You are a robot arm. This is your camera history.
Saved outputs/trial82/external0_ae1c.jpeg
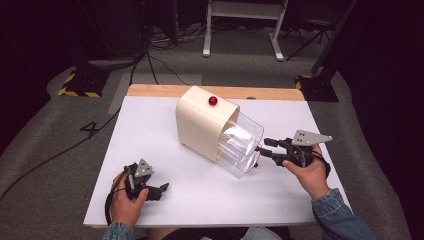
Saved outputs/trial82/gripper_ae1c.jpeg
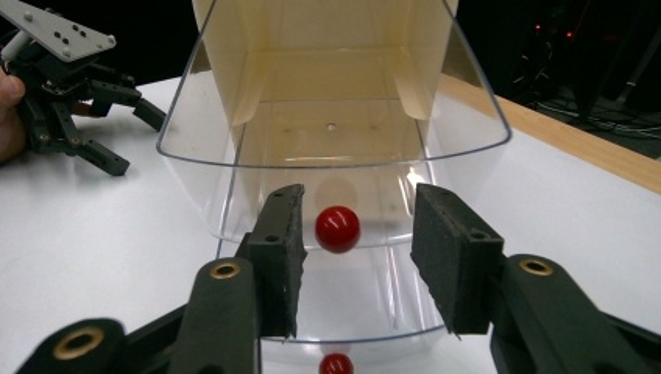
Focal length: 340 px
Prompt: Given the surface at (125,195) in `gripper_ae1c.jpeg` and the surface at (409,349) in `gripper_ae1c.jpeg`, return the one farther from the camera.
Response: surface at (125,195) in `gripper_ae1c.jpeg`

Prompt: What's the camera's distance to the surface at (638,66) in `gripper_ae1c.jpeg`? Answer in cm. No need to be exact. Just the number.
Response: 174

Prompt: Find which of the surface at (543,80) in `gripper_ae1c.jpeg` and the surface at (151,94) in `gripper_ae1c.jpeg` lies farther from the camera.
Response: surface at (543,80) in `gripper_ae1c.jpeg`

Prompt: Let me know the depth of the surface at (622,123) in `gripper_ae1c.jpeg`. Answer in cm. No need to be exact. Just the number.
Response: 169

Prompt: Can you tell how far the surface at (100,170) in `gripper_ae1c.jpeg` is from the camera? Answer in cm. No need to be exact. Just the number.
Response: 35

